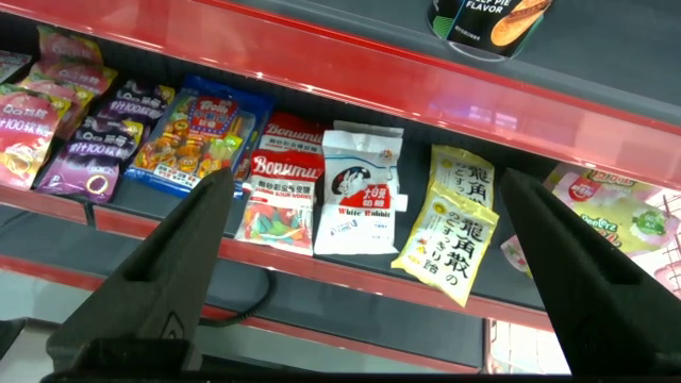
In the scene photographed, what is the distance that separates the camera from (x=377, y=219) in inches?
23.38

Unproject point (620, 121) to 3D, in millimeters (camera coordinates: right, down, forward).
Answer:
(184, -47, 226)

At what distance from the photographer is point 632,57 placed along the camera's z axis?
0.808ft

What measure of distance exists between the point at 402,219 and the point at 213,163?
0.344 m

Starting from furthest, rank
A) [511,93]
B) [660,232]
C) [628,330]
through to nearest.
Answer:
[660,232] → [511,93] → [628,330]

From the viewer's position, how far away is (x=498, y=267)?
2.065ft

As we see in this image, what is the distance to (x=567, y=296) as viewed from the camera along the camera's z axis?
90mm

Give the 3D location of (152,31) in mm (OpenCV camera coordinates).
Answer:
(-147, -127, 273)

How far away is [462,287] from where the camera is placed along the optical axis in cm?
57.4

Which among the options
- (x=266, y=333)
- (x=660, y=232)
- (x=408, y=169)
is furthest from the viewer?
(x=266, y=333)

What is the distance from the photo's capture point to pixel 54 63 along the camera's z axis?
25.73 inches

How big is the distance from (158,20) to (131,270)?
261 millimetres

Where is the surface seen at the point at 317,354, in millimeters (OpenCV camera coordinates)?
(-57, 420, 905)

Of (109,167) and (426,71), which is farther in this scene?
(109,167)

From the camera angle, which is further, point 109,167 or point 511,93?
point 109,167

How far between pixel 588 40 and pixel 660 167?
3.98 inches

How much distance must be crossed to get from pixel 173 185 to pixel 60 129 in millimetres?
223

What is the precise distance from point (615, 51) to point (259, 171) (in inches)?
19.02

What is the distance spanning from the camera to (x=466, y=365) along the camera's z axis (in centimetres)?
90.6

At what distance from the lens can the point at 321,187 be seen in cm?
60.4

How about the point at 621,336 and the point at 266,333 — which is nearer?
the point at 621,336

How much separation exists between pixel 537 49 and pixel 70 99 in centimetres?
71.2

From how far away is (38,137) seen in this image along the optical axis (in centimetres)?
56.6
